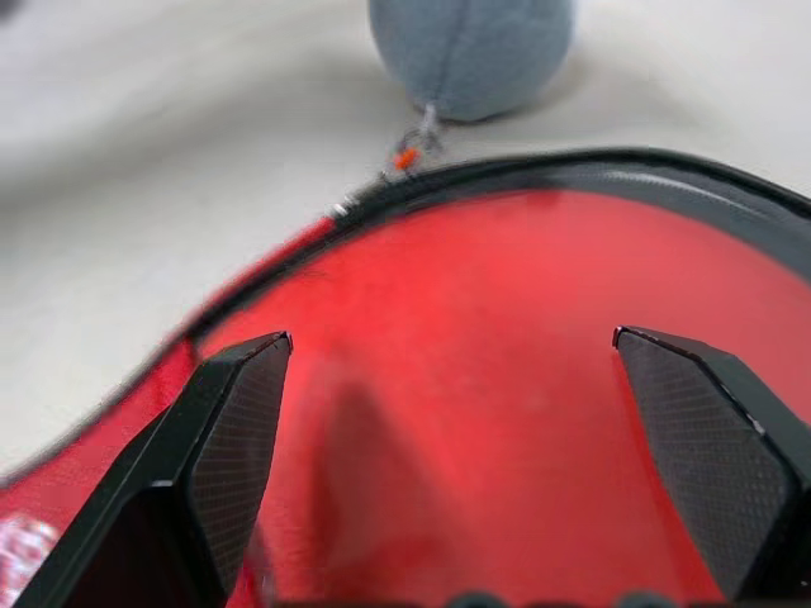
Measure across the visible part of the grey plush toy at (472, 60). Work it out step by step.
Physical size ≈ 6.0 cm
Edges: (384, 60), (561, 60)
Size in pixels = 561 − 384 = 177 px
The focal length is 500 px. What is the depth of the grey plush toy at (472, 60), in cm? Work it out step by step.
Distance from the camera = focal length × physical size / size in pixels = 500 × 6.0 / 177 = 16.9 cm
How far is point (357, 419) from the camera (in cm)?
11.3
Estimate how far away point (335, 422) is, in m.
0.112
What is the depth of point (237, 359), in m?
0.079
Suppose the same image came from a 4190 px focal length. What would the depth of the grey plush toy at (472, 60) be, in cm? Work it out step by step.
Distance from the camera = focal length × physical size / size in pixels = 4190 × 6.0 / 177 = 142.0 cm
